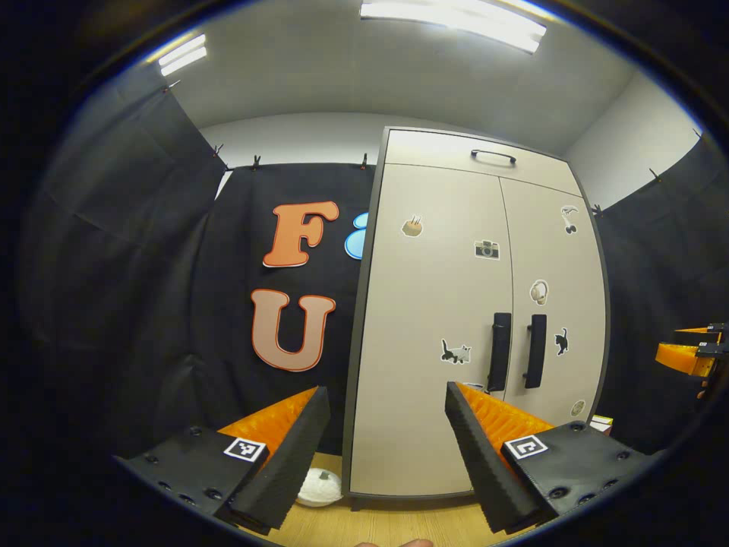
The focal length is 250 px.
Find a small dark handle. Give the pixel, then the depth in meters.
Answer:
(493, 156), 0.479 meters

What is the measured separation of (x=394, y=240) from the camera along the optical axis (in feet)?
1.383

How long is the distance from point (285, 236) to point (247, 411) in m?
0.821

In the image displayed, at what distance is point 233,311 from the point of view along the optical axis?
2.638 ft

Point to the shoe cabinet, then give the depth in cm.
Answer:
(430, 342), 36.4 cm

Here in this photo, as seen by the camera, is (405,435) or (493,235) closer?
(405,435)

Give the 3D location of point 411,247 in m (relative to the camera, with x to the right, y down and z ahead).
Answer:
(0.081, -0.052, 0.415)

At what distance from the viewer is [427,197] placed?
447 millimetres

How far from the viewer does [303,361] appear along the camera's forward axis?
760mm

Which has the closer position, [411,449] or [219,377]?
[411,449]

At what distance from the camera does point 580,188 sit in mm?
420

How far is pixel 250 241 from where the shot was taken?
884mm

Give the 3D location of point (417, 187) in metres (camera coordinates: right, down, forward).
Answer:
(0.104, -0.200, 0.457)

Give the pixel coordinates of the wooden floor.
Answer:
(384, 528)

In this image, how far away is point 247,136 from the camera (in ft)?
6.632

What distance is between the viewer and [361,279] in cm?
40.3

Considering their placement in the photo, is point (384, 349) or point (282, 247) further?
point (282, 247)

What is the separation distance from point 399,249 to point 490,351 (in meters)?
0.256

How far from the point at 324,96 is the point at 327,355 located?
2649mm

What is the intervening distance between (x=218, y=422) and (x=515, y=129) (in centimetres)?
333.0
